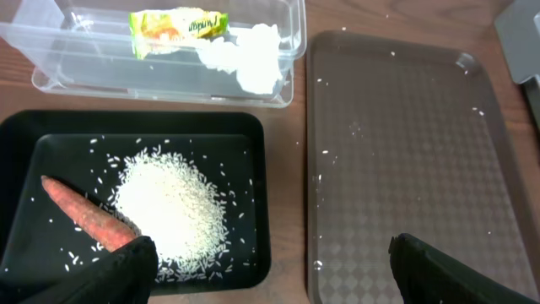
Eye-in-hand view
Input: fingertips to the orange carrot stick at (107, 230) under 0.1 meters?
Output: Nope.
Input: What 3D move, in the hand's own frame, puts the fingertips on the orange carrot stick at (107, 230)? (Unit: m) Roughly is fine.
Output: 0.16 meters left, 0.11 meters down, 0.13 meters forward.
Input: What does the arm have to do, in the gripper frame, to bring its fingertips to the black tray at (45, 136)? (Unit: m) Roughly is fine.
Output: 0.27 meters left, 0.05 meters down, 0.22 meters forward.
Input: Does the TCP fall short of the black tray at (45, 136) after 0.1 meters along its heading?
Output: Yep.
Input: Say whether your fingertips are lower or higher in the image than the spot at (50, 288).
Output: Higher.
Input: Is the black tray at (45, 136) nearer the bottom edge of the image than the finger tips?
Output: Nope.
